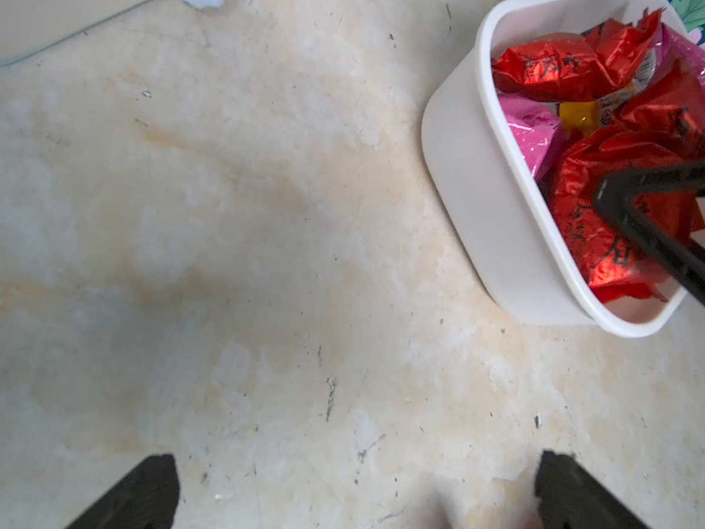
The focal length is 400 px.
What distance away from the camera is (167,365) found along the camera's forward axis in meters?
0.153

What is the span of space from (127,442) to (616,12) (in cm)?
35.5

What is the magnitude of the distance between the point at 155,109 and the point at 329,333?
0.117 metres

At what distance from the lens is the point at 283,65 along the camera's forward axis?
7.85 inches

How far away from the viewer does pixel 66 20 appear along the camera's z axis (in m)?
0.152

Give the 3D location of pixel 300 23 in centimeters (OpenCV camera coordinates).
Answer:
(-2.8, -12.1, 21.0)

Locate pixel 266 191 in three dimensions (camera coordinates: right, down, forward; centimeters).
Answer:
(-3.9, -3.2, 18.3)

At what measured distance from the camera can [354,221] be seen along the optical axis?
0.657ft

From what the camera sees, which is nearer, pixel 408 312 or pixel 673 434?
pixel 408 312

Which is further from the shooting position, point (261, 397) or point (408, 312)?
point (408, 312)

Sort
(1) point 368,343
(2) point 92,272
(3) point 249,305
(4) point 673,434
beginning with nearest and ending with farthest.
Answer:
1. (2) point 92,272
2. (3) point 249,305
3. (1) point 368,343
4. (4) point 673,434

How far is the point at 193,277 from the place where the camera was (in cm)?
16.3

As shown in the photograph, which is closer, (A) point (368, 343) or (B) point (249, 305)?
(B) point (249, 305)

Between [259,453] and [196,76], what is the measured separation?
0.153m

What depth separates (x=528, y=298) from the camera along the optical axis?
0.198 meters

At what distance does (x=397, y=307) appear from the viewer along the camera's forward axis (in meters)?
0.202

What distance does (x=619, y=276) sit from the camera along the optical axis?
0.584ft

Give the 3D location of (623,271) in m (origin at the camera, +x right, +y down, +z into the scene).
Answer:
(0.124, 0.003, 0.177)

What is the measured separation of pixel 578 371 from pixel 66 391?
0.876 feet

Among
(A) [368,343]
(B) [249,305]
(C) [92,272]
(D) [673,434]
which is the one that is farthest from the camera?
(D) [673,434]

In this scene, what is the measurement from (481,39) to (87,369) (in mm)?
196

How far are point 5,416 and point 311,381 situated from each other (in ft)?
0.333

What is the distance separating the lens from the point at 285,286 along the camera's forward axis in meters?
0.178
